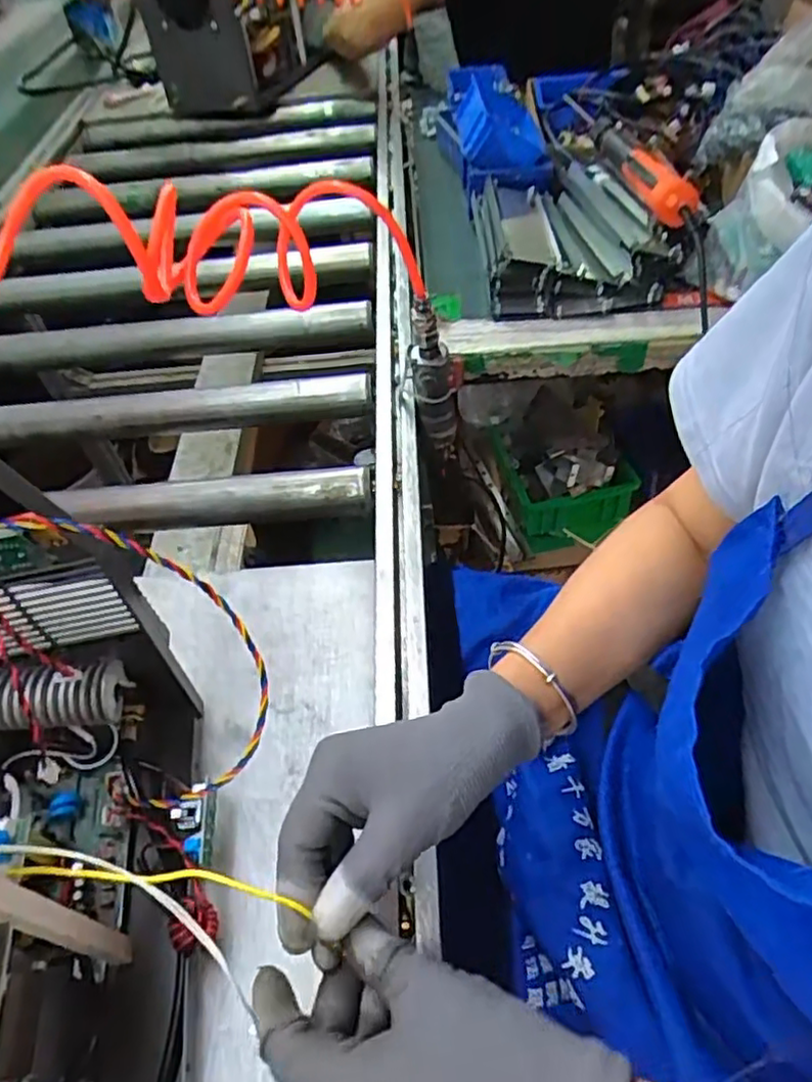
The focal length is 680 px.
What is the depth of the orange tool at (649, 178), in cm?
76.4
